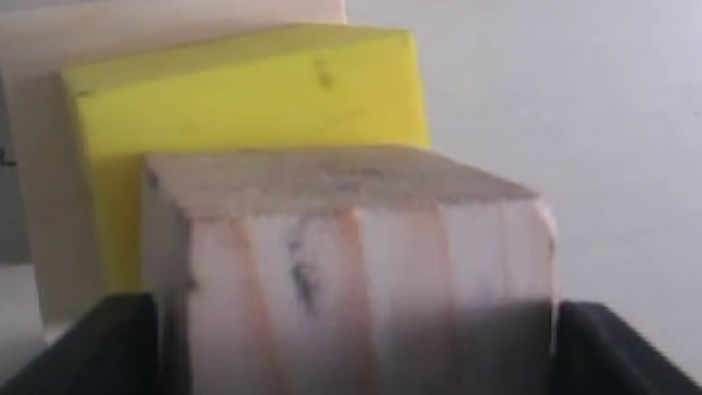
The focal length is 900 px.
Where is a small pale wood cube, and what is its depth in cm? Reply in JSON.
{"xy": [355, 294], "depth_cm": 10.6}
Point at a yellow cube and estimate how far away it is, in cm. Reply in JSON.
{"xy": [298, 83], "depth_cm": 15.5}
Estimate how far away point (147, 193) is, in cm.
13.7
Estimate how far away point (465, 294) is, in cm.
11.0
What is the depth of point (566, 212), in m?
0.349
